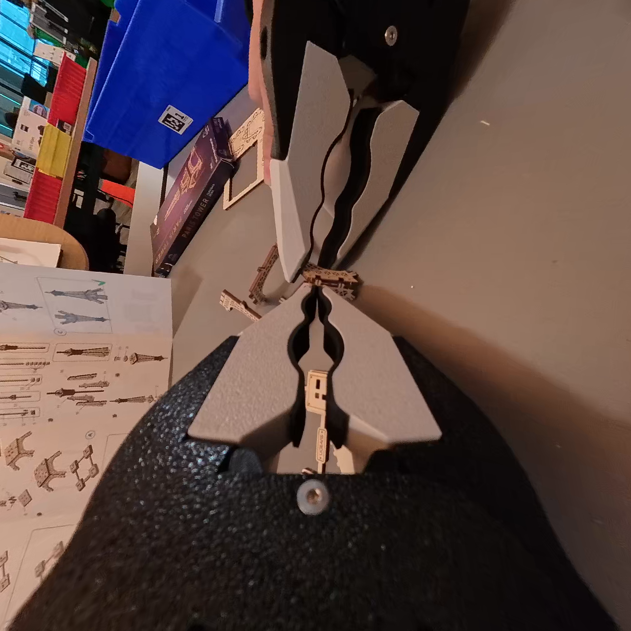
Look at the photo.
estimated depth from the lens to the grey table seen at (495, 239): 117 mm
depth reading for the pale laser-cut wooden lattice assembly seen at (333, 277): 154 mm
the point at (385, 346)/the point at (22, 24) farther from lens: the point at (22, 24)
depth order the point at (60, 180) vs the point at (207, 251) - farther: the point at (60, 180)
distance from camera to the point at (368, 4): 98 mm
